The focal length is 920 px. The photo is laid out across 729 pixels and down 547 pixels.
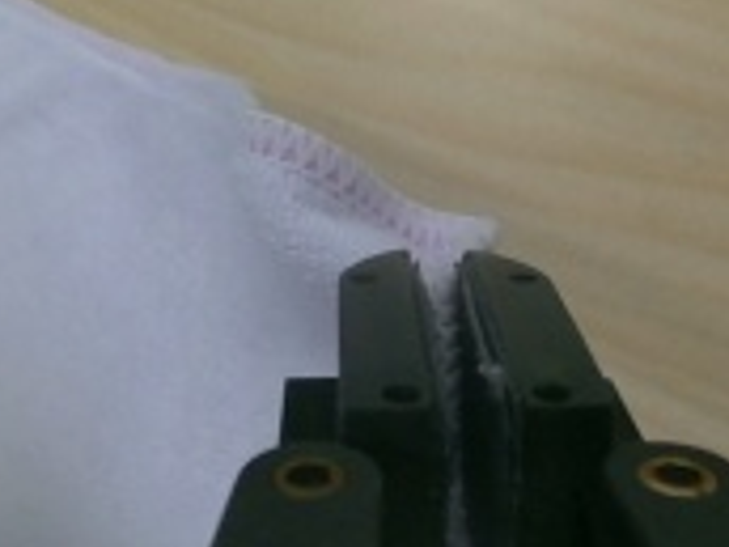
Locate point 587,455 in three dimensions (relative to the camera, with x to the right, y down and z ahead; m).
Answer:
(0.019, 0.015, 0.077)

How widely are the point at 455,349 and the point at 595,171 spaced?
0.078 m

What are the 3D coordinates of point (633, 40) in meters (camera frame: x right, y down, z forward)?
(0.054, -0.047, 0.185)

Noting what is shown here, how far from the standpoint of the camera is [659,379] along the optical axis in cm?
14.3

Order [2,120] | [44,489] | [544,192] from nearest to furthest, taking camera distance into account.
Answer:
[44,489]
[544,192]
[2,120]

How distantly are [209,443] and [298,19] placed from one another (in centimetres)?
10.8

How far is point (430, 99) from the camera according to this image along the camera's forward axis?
187mm

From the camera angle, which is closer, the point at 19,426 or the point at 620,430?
the point at 620,430

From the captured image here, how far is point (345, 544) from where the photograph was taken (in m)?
0.063

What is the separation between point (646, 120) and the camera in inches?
6.80

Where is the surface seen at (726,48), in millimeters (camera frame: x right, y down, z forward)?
(70, -44, 179)

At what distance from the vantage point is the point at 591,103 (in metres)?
0.178

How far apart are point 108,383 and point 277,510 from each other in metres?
0.099

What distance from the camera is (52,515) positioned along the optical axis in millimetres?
139

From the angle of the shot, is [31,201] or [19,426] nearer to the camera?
[19,426]

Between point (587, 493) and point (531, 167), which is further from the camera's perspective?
point (531, 167)

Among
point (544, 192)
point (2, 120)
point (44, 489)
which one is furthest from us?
point (2, 120)

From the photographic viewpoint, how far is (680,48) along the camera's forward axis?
182 millimetres

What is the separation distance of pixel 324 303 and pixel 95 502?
46 millimetres

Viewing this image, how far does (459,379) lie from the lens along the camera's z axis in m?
0.096

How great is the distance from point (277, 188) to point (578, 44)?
0.076 m

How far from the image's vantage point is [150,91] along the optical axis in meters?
0.194
